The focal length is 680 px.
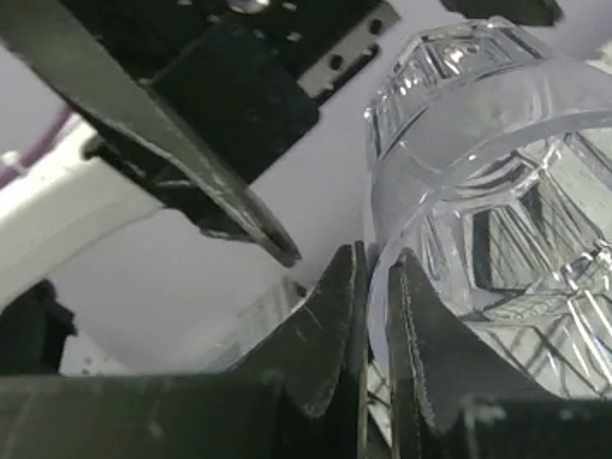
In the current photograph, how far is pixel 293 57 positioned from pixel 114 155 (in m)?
0.147

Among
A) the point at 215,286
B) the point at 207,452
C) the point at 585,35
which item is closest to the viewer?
the point at 207,452

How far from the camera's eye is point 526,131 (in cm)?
13.5

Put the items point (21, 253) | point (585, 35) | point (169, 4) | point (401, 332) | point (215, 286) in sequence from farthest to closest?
point (215, 286)
point (585, 35)
point (21, 253)
point (169, 4)
point (401, 332)

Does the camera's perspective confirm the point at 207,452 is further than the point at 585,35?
No

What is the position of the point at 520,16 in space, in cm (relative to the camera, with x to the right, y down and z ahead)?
(5.9, -5.9, 17.9)

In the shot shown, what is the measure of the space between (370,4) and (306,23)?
24 mm

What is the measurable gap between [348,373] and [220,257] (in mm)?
823

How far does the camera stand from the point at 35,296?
51.5 cm

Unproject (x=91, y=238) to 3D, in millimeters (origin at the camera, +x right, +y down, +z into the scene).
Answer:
(-120, 4, 400)

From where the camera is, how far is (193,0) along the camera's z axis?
0.757 feet

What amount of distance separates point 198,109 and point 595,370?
5.87 inches

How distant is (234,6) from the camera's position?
0.765 ft

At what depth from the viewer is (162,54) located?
23.6 cm

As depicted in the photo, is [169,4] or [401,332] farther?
[169,4]

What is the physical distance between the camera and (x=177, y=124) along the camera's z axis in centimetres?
19.3

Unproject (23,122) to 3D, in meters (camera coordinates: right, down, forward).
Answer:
(-0.287, -0.110, 0.720)

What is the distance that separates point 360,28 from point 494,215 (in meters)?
0.095

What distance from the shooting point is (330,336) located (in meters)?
0.094

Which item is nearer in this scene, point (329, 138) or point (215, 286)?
point (329, 138)

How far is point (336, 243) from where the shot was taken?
2.967ft

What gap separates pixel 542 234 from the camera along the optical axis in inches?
7.20

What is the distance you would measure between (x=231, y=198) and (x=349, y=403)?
112 mm
